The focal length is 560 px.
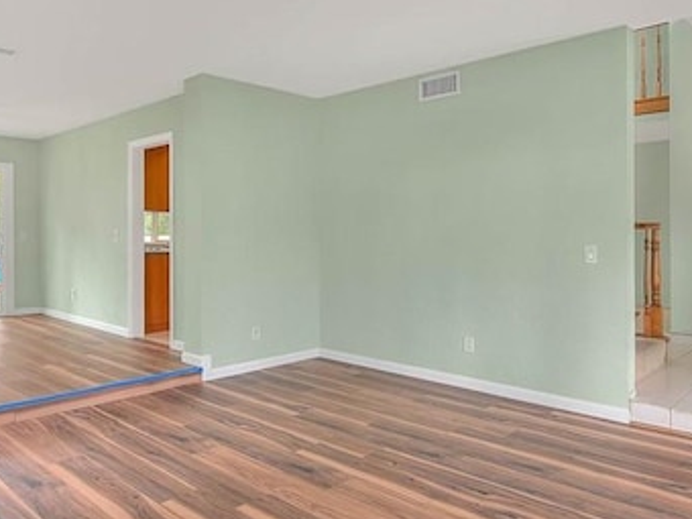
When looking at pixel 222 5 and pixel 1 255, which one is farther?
pixel 1 255

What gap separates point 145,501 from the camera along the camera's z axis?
284cm

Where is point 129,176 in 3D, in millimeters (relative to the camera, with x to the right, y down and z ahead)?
(-2398, -936, 6413)

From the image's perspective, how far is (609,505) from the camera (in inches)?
103

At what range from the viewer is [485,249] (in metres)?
4.50

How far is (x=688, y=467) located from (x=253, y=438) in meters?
2.57

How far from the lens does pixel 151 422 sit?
405 centimetres

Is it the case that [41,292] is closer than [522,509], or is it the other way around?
[522,509]

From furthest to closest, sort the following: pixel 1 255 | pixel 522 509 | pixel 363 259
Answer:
pixel 1 255 > pixel 363 259 > pixel 522 509

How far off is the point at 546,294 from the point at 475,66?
6.39ft

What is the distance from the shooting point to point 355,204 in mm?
5534

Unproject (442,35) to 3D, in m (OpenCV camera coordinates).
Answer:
(0.70, -1.59, 3.92)

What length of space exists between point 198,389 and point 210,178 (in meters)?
1.81

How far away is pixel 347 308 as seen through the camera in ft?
18.5

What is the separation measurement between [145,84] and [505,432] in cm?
439

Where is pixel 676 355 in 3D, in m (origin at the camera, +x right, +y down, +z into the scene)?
(3.08, 0.89, 5.01)

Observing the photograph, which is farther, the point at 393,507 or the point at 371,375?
the point at 371,375

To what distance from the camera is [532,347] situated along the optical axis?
4.21 meters

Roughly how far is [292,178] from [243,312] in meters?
1.43

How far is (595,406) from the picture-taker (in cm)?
386

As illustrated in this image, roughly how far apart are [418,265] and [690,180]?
3387 millimetres

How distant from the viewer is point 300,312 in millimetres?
5739

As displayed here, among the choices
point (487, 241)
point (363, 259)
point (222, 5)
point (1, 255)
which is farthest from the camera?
point (1, 255)
